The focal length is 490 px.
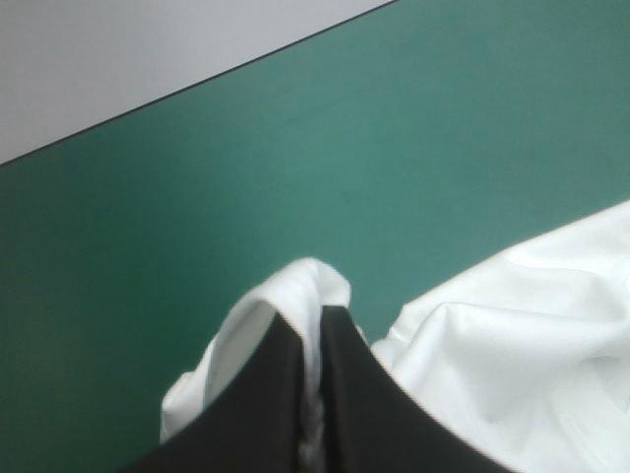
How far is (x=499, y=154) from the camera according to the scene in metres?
0.267

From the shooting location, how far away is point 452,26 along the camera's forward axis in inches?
12.36

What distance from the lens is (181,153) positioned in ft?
0.949

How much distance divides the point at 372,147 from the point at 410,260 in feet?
0.237

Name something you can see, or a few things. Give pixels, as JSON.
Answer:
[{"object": "T-shirt", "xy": [296, 290]}]

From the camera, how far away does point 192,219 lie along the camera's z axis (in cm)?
26.9

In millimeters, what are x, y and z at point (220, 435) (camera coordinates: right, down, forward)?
(-12, 30, 67)

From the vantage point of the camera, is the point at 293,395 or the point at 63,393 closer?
the point at 293,395

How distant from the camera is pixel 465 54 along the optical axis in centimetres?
30.1

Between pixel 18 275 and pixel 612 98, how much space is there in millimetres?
342

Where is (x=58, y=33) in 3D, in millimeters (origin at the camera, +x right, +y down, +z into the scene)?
(-170, -121, 331)

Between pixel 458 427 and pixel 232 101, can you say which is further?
pixel 232 101

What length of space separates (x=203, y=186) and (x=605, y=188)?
21.3 centimetres

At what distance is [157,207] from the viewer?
275 millimetres

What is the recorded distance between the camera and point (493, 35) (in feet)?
0.999

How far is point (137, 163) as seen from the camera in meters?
0.289

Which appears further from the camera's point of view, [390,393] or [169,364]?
[169,364]

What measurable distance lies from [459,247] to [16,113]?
0.277 meters
